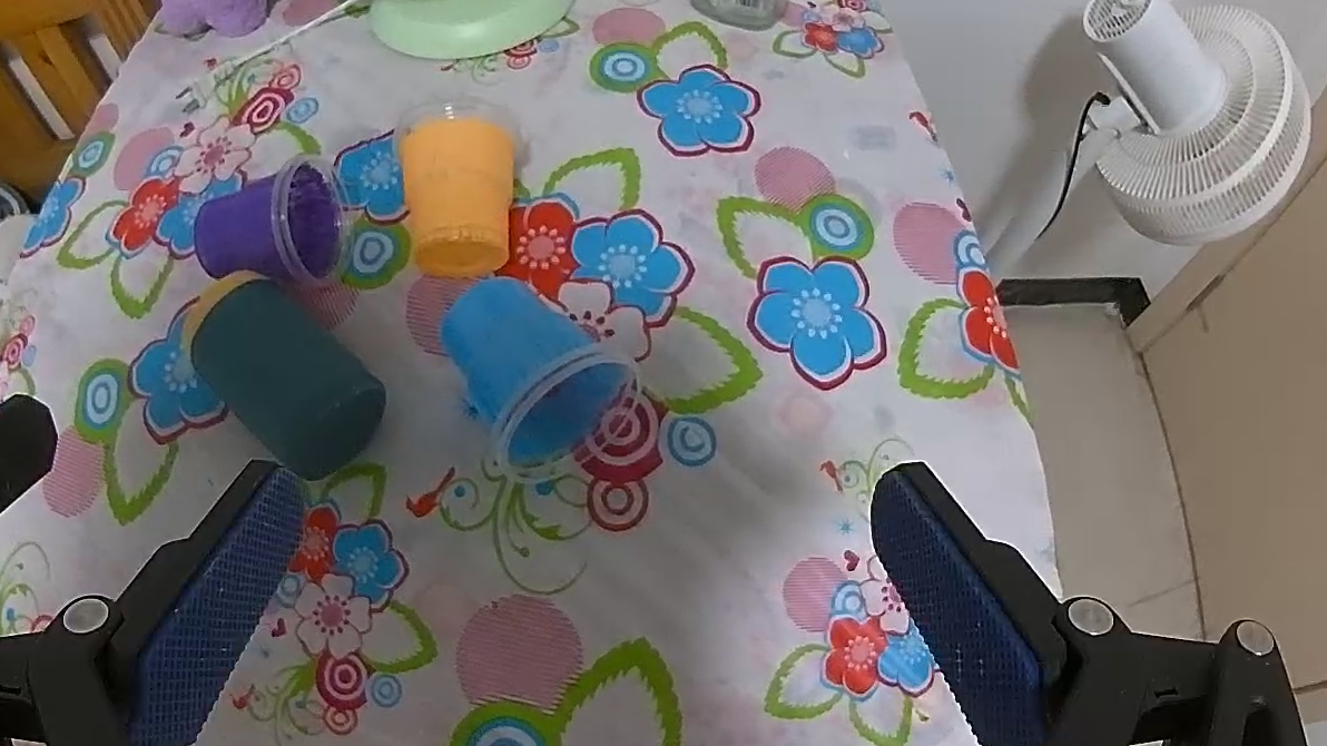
To check whether a tray fits between them, you run a ruler from the purple cup seen at (269, 225) toward the blue cup seen at (531, 375). Which way in the picture does it point, right or left?
Right
If this photo were mirrored horizontally, which would appear on the left, the purple cup seen at (269, 225) or the blue cup seen at (531, 375)?
The blue cup
Trimming the image upward from its lower edge, which of the purple cup seen at (269, 225) or the blue cup seen at (531, 375) is the first to be trimmed off?
The blue cup
